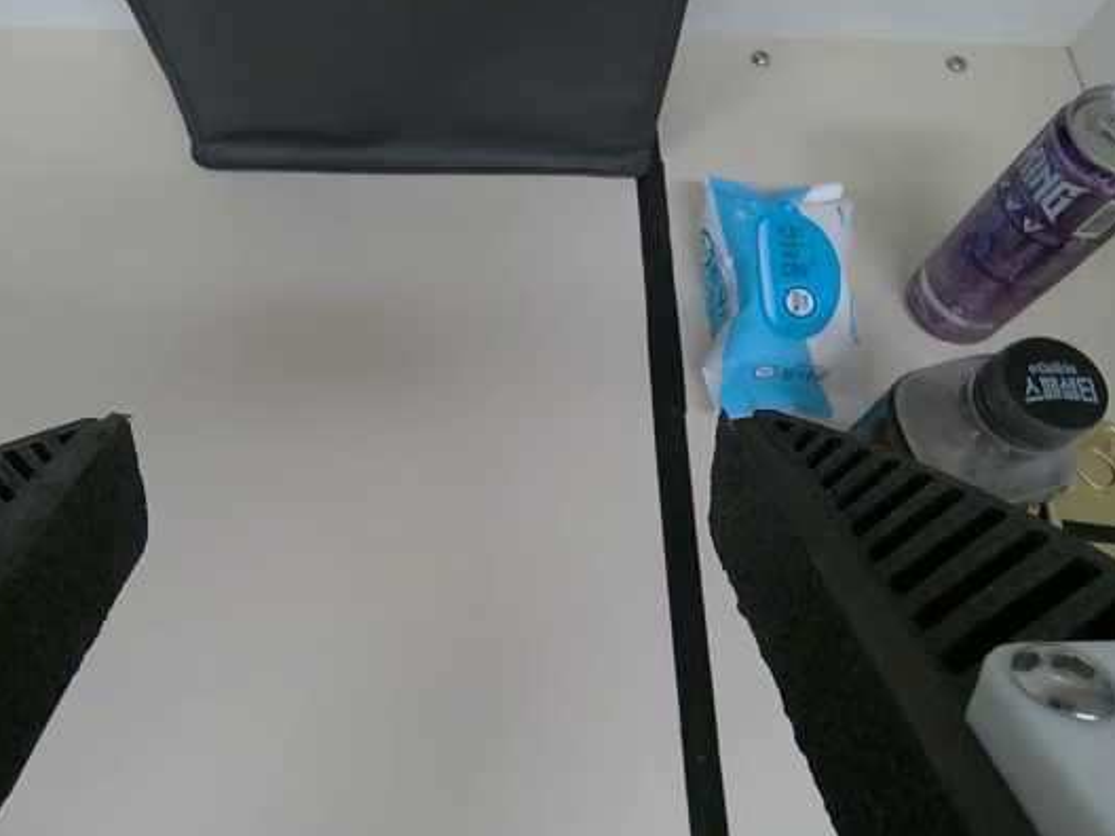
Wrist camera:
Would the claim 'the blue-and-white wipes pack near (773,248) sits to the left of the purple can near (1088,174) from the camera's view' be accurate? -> Yes.
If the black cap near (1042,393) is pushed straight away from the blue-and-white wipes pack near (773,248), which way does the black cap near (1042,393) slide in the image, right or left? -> Right.
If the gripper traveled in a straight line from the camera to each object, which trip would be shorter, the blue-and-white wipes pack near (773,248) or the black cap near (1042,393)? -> The black cap.
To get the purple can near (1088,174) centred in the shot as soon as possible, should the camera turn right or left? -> Right.
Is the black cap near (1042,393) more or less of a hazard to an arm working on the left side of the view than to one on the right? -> Less.
